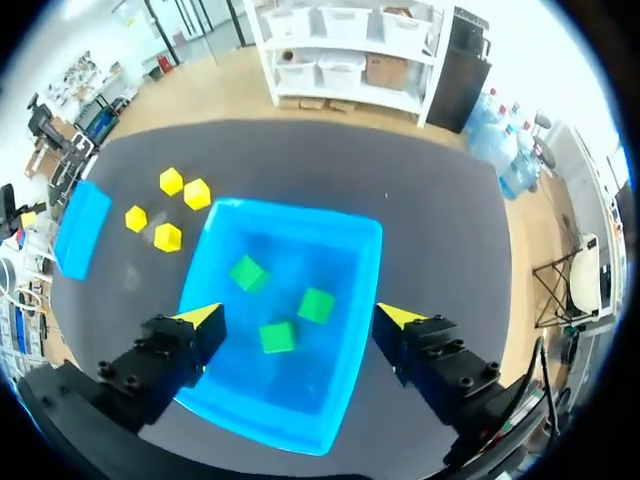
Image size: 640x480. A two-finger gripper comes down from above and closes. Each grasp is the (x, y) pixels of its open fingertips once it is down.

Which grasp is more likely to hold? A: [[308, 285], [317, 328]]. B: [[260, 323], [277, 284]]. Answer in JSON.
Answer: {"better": "A", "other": "misses"}

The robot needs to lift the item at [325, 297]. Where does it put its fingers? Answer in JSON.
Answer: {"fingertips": [[308, 326], [325, 285]]}

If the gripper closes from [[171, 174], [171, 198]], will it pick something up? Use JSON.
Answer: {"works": true}

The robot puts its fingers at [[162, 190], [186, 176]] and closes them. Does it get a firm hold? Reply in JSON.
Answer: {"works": true}

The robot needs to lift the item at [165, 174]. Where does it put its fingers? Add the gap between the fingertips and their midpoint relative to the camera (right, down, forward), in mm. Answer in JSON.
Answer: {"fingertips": [[162, 191], [186, 176]], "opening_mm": 58, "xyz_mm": [-236, -88, 314]}

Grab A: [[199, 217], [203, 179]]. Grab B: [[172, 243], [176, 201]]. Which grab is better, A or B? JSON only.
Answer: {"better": "A", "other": "misses"}

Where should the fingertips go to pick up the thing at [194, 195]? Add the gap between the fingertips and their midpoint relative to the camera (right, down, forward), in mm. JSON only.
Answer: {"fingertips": [[197, 215], [205, 181]], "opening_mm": 60, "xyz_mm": [-164, -55, 293]}

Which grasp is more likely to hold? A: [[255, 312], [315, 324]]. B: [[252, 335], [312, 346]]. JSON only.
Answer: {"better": "B", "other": "blocked"}

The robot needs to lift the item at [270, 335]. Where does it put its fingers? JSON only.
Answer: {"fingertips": [[278, 317], [284, 352]]}

